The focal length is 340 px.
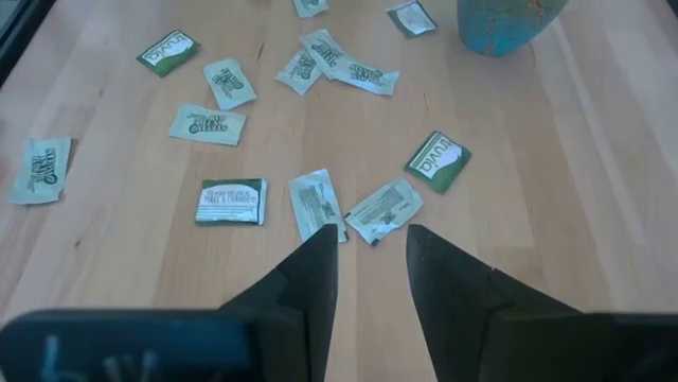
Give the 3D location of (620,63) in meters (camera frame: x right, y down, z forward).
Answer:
(0.304, -0.137, 0.368)

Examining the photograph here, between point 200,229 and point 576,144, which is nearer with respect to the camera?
point 200,229

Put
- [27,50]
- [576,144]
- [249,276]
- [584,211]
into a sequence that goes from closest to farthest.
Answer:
[249,276] → [584,211] → [576,144] → [27,50]

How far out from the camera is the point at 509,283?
0.222 ft

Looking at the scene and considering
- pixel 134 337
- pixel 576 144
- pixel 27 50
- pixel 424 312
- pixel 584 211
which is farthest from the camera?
pixel 27 50

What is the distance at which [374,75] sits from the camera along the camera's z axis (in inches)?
13.36

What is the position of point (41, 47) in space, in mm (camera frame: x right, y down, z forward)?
(-297, -143, 341)

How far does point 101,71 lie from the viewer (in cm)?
32.9

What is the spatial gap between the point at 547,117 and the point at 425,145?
13.0cm

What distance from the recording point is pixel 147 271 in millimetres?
245

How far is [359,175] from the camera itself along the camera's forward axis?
0.947 feet

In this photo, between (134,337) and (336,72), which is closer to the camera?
(134,337)

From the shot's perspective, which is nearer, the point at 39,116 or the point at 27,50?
the point at 39,116

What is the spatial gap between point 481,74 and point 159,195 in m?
0.323

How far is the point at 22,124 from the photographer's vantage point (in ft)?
0.974

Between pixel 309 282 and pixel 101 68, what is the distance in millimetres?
373

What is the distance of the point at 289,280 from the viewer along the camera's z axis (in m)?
0.067

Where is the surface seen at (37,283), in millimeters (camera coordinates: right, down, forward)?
(-210, 65, 237)

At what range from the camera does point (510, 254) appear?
0.865ft

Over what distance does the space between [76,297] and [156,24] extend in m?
0.280

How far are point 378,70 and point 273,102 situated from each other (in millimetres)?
110

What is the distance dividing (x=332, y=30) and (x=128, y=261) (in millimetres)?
293

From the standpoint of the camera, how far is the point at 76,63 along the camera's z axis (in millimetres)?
332
